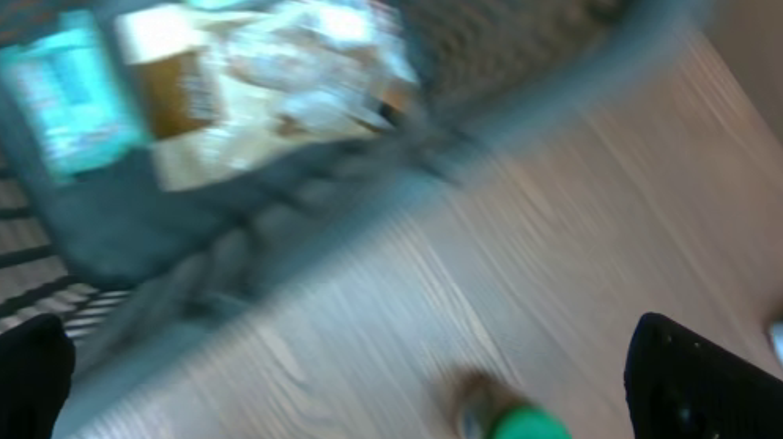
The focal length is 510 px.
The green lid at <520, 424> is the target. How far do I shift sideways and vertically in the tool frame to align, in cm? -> It's 16.3 centimetres right and 30.1 centimetres down in the gripper's frame.
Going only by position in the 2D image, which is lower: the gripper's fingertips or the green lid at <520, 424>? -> The green lid at <520, 424> is lower in the 2D image.
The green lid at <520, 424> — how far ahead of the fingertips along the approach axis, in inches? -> 8.2 inches along the approach axis.
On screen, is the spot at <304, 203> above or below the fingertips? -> In the picture, the spot at <304, 203> is above the fingertips.
